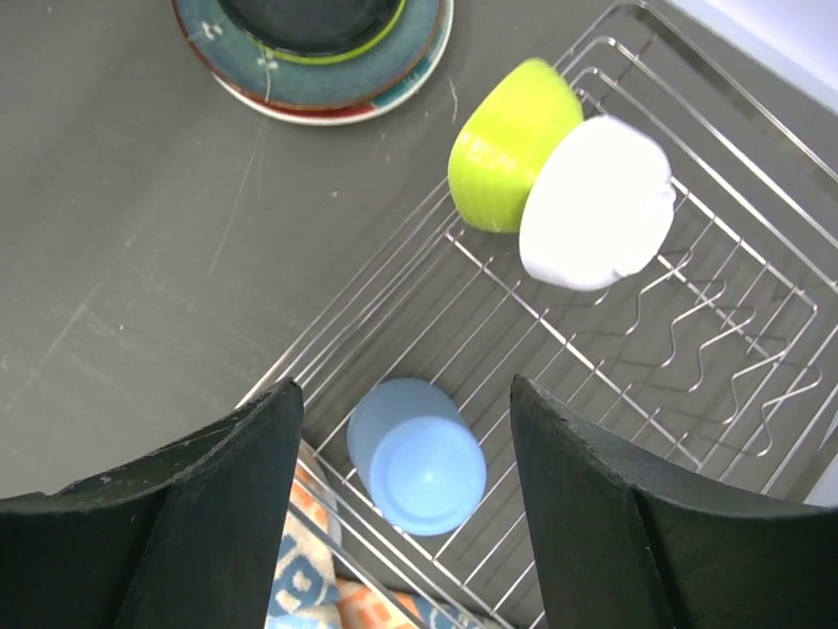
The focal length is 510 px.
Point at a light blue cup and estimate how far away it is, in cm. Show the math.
Position in the image: (417, 457)
Opposite edges: (364, 485), (467, 428)
Span in the image = sqrt((467 - 364)^2 + (485 - 428)^2) = 118 px
True span ≈ 6.0 cm
Distance = focal length * true span / span in the image = 510 * 6.0 / 118 = 25.9 cm
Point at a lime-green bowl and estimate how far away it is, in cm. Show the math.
Position in the image: (502, 150)
Opposite edges: (466, 220), (554, 70)
Span in the image = sqrt((554 - 466)^2 + (220 - 70)^2) = 174 px
True span ≈ 10.4 cm
Distance = focal length * true span / span in the image = 510 * 10.4 / 174 = 30.5 cm
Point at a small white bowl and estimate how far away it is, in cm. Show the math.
Position in the image: (597, 210)
Opposite edges: (561, 286), (639, 132)
Span in the image = sqrt((639 - 561)^2 + (286 - 132)^2) = 173 px
True span ≈ 10.1 cm
Distance = focal length * true span / span in the image = 510 * 10.1 / 173 = 29.8 cm
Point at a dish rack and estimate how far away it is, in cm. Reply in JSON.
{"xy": [697, 359], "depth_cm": 43.8}
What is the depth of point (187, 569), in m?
0.073
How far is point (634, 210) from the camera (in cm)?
28.7
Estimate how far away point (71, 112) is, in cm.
41.0
